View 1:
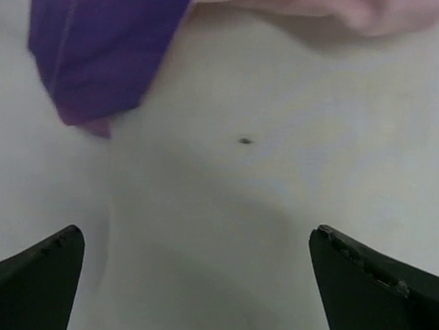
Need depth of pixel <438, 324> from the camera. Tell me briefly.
Roughly 0.071 m.
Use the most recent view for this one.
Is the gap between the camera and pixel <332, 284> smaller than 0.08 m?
No.
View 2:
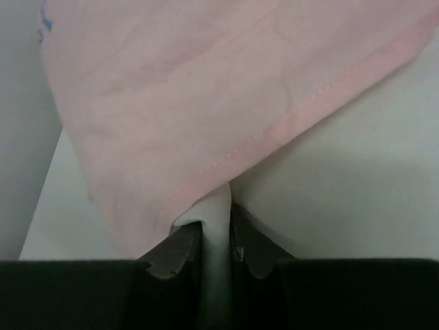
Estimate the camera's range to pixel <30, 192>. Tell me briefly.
0.612 m or so.
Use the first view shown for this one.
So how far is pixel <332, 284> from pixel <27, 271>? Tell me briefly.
My estimate is 0.095 m.
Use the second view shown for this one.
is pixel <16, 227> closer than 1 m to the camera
Yes.
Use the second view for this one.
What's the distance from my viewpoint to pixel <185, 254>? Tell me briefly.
0.083 m.
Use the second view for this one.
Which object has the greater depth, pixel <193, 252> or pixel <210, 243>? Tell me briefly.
That would be pixel <210, 243>.
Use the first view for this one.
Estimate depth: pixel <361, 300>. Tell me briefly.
Pixel <361, 300> sits about 0.105 m away.
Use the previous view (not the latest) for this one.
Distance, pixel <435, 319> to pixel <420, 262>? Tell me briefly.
0.140 m
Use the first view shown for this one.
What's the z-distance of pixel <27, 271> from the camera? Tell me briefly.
0.097 m, roughly.
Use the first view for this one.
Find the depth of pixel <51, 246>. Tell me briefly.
0.115 m, roughly.
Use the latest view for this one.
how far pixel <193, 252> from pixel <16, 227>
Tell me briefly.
approx 0.678 m
